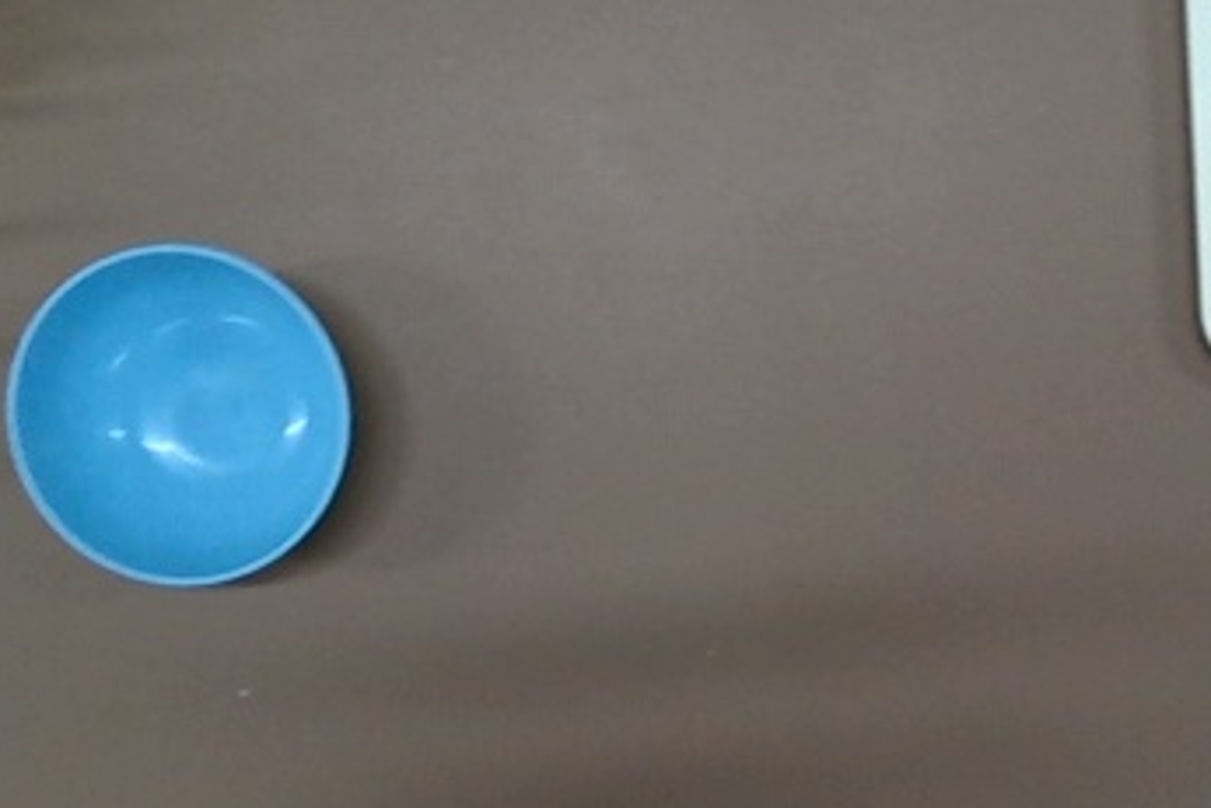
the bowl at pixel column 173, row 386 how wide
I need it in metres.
~0.132 m.

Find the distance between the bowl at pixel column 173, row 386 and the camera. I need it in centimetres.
~56.5 cm.

